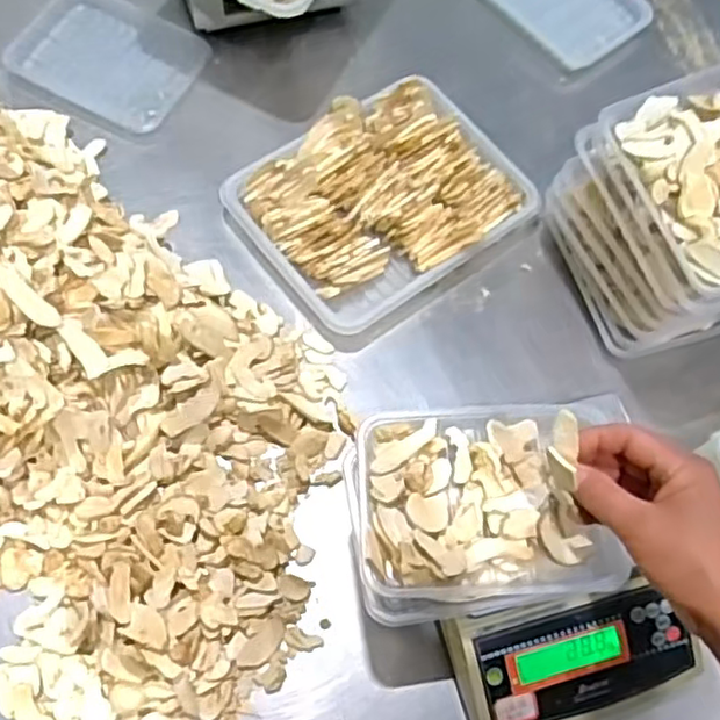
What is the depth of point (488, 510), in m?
0.520
